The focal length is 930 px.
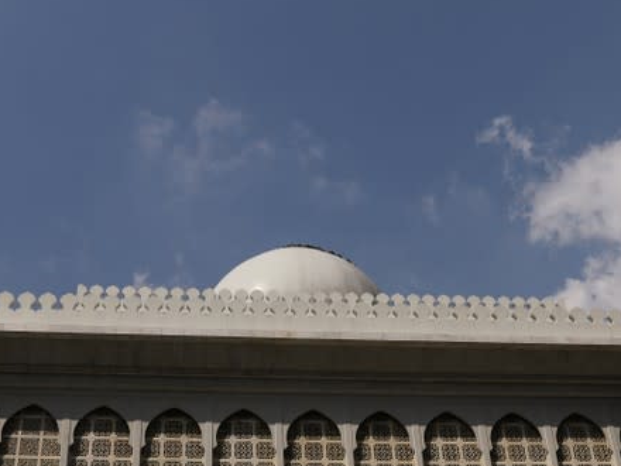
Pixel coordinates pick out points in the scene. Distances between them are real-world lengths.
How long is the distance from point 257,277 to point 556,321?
6.50m

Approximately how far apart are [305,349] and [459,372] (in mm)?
2326

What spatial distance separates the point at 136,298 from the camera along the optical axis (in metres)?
13.7

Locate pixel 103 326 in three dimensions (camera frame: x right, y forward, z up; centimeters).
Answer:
(-286, 1279, -130)

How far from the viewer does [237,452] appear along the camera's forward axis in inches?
503

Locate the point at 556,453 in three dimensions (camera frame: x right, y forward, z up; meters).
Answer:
(3.52, 13.33, -3.16)

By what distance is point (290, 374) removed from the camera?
43.7ft

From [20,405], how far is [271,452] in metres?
3.53

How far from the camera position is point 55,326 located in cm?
1283

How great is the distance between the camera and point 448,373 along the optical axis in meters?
13.6

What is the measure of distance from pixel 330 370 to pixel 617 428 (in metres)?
4.28

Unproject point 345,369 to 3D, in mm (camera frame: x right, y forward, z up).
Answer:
(497, 13402, -1964)

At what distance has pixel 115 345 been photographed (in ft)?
42.1

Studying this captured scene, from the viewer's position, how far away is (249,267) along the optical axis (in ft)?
63.1

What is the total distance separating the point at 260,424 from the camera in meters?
13.0

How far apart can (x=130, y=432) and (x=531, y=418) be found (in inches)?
226

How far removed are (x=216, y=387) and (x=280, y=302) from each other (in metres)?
1.70

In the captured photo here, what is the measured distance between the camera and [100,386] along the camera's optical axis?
13.0 metres
